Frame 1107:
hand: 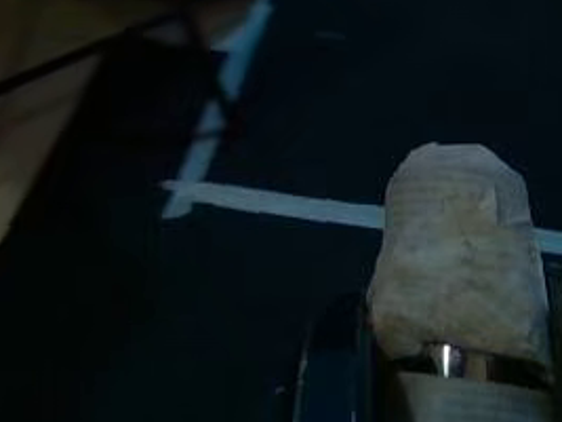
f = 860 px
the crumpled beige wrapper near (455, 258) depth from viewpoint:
0.100 m.
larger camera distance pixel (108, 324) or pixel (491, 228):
Pixel (108, 324).
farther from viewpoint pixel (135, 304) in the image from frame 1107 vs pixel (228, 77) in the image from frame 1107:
Pixel (228, 77) in the image from frame 1107.
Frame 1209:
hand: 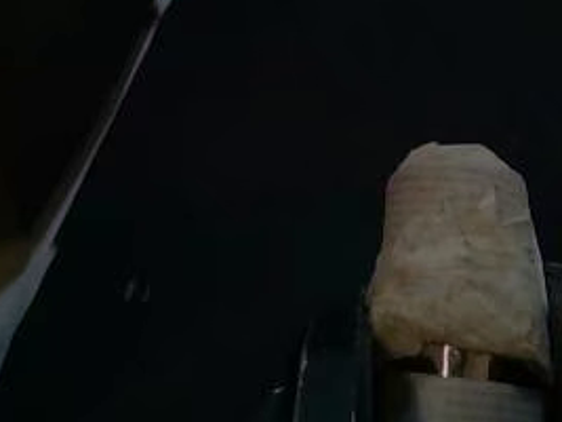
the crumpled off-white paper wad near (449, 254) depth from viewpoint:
0.098 m.
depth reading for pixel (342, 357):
0.086 m.
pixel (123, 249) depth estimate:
1.016 m.
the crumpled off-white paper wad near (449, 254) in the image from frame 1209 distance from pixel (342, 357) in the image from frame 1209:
0.020 m.
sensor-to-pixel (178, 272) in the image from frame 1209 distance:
0.993 m.
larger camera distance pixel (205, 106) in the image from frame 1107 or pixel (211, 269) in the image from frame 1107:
Pixel (205, 106) in the image from frame 1107.
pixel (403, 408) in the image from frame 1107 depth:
0.091 m.
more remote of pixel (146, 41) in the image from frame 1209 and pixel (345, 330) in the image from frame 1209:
Pixel (146, 41) in the image from frame 1209.
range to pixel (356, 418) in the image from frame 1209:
0.080 m.
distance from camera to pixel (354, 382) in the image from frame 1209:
0.083 m.
